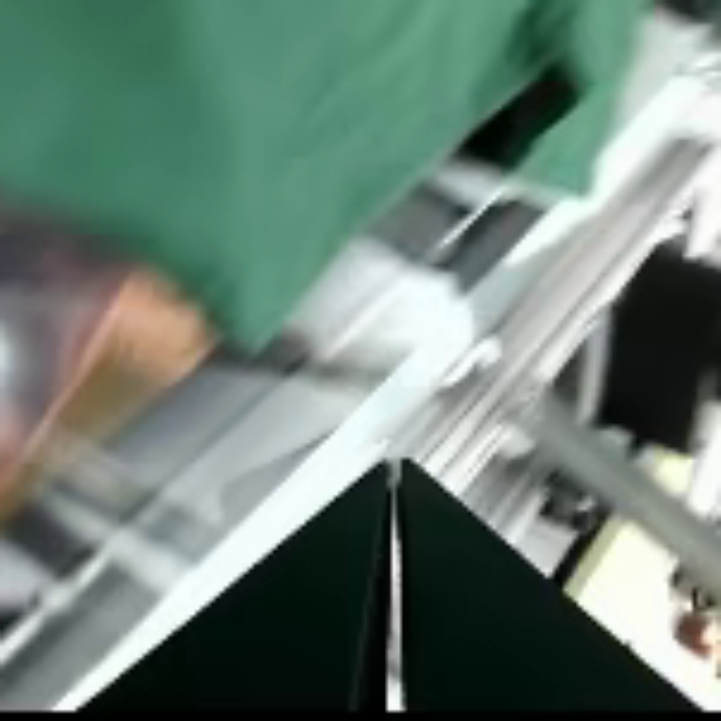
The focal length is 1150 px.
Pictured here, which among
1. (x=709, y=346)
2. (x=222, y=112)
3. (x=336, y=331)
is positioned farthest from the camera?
(x=709, y=346)

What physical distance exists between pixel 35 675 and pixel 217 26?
228 mm

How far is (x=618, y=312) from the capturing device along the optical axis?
758 mm

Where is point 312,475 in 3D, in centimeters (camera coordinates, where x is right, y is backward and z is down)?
(-2.1, -49.7, 4.9)

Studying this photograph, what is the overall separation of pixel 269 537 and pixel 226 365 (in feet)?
0.32

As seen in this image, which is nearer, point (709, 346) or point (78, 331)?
point (78, 331)

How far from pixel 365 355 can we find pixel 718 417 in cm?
36.7

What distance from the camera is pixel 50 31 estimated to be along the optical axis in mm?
265

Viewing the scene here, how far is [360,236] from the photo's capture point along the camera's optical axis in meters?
0.47

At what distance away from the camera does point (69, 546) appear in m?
0.39

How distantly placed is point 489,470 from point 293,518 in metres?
0.22

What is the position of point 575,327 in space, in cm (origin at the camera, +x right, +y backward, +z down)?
(13.2, -70.0, -2.0)

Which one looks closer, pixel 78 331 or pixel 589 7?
pixel 78 331

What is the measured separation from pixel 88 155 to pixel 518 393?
1.310ft

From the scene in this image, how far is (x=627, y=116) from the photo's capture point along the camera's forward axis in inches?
27.77

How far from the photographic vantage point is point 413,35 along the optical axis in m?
0.41

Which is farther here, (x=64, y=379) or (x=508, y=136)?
(x=508, y=136)

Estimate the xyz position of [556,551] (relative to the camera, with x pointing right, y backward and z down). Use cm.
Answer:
(15.0, -88.2, 14.7)

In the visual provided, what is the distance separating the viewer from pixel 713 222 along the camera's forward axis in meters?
1.00

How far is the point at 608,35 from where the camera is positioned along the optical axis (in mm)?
575

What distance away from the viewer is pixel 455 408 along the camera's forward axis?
616 mm

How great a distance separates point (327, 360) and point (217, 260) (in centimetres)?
14.1

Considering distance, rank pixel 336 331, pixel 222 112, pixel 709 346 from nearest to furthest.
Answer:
pixel 222 112, pixel 336 331, pixel 709 346
